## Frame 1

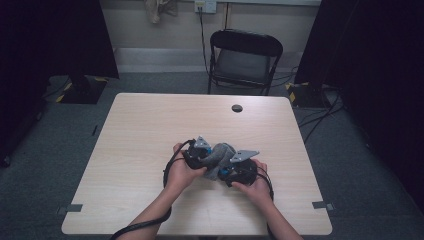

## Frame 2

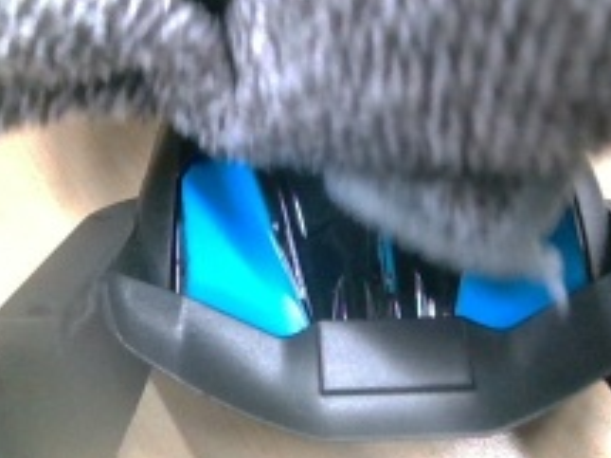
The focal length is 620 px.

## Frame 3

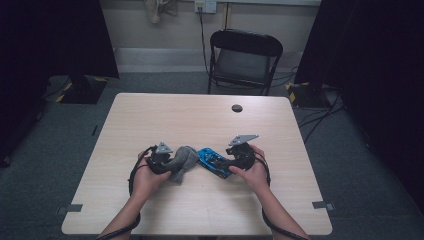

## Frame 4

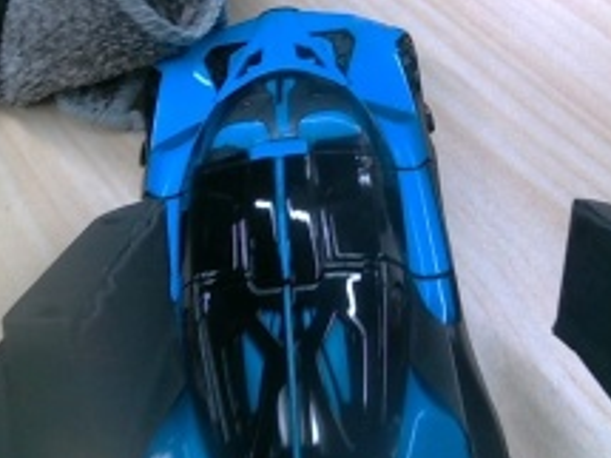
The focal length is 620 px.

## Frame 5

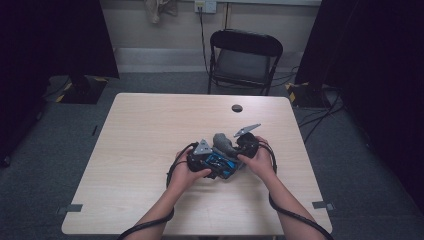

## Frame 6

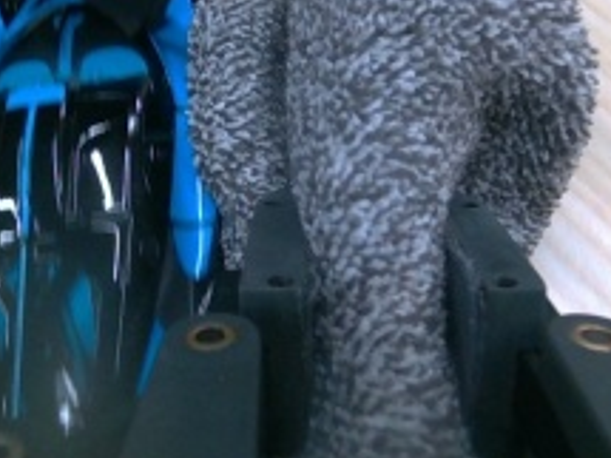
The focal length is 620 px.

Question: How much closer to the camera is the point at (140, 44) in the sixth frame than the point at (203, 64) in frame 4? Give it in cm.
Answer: 2.5 centimeters.

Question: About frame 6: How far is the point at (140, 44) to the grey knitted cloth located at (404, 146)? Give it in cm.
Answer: 7.9 centimeters.

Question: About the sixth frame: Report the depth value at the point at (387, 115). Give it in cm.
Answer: 7.1 centimeters.

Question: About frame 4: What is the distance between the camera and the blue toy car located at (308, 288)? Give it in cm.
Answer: 10.6 centimeters.

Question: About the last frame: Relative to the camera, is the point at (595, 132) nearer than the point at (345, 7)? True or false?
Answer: False.

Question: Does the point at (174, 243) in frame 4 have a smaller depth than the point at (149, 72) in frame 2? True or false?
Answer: False.

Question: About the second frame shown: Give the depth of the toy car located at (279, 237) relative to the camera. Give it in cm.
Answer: 8.0 centimeters.

